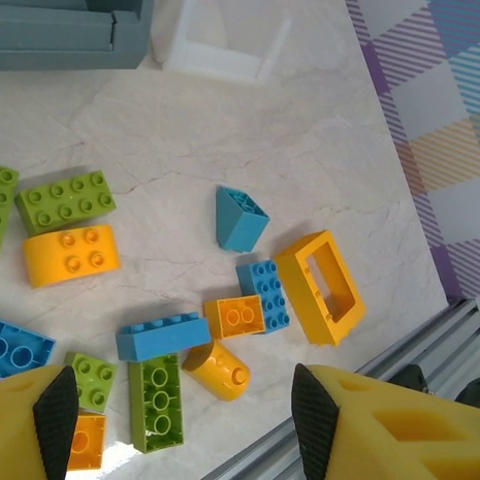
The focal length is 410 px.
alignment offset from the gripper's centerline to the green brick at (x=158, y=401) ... Left: 2cm and down: 17cm.
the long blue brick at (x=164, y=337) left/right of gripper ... Left.
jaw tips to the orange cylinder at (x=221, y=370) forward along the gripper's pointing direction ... 17cm.
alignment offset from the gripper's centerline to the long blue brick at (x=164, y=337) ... Left: 1cm and down: 12cm.
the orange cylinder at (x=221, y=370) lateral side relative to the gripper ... Right.
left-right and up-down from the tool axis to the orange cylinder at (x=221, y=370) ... Right: 3cm and down: 16cm.
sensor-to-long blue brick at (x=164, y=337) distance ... 29cm.
